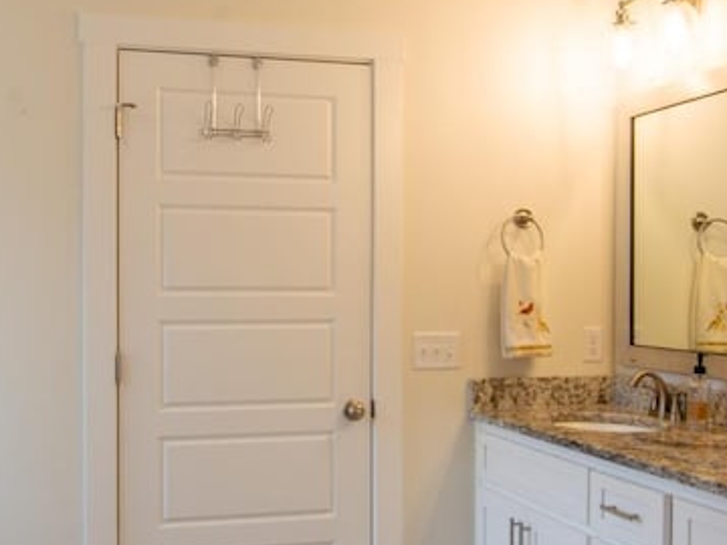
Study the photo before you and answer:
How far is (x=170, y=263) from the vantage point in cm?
260

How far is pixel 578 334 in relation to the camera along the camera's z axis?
3.07 metres

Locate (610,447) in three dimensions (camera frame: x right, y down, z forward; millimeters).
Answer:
(651, 466, 2279)

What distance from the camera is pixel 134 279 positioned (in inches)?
101

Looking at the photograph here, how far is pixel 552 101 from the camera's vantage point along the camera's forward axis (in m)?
3.06

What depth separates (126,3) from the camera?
2561 millimetres

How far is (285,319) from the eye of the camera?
272 centimetres

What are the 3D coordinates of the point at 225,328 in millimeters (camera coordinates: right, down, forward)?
(-449, 180, 2657)

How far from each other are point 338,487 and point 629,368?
1.12 meters

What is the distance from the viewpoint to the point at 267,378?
2.70m

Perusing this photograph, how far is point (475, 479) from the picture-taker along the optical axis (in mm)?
2927

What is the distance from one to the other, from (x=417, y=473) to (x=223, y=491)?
0.67 meters

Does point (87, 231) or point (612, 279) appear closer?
point (87, 231)

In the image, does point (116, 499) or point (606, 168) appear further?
point (606, 168)

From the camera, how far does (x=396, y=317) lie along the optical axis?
2.83 m

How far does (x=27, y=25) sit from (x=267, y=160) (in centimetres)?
85

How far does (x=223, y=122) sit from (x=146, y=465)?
44.4 inches

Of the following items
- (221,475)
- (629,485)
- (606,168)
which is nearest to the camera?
(629,485)

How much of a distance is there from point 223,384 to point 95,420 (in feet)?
1.36

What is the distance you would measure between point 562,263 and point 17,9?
6.58 feet

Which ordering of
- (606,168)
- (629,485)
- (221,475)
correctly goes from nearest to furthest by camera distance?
(629,485), (221,475), (606,168)

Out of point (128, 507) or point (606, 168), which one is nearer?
point (128, 507)

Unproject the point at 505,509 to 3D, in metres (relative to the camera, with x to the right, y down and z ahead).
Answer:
(0.46, 0.77, 2.74)
